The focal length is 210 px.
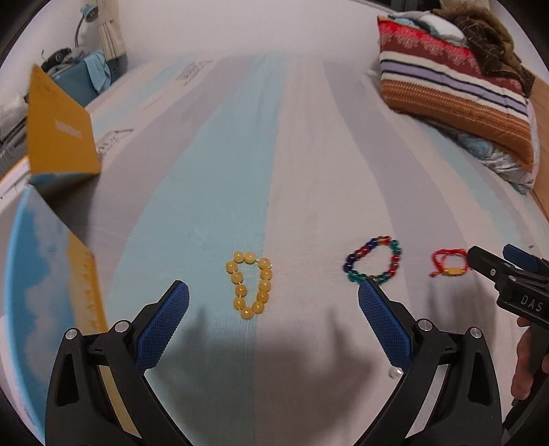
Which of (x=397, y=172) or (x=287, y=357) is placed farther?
(x=397, y=172)

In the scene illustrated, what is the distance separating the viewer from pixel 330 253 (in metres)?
0.198

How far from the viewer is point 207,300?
16.4cm

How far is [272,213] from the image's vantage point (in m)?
0.226

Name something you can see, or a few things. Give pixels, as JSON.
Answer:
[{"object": "cardboard box", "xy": [51, 240]}, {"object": "striped pillow", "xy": [456, 89]}, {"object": "yellow bead bracelet", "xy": [249, 288]}, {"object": "multicoloured bead bracelet", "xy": [373, 259]}]

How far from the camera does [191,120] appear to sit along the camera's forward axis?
0.374 meters

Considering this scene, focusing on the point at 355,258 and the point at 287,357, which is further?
the point at 355,258

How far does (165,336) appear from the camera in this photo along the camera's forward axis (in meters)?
0.077

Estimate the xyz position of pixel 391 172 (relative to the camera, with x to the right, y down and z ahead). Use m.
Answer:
(0.194, -0.087, 0.299)

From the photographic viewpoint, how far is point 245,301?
16.5 cm

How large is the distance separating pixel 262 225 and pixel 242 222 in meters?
0.021

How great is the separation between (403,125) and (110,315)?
28.03 inches

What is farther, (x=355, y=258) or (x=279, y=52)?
(x=279, y=52)

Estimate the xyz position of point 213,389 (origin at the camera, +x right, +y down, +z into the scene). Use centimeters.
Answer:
(-4.5, 12.4, 11.9)

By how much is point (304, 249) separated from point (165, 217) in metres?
0.154

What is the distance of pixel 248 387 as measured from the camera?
0.123 meters

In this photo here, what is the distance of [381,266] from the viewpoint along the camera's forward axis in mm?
191

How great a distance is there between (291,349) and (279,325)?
0.86 inches
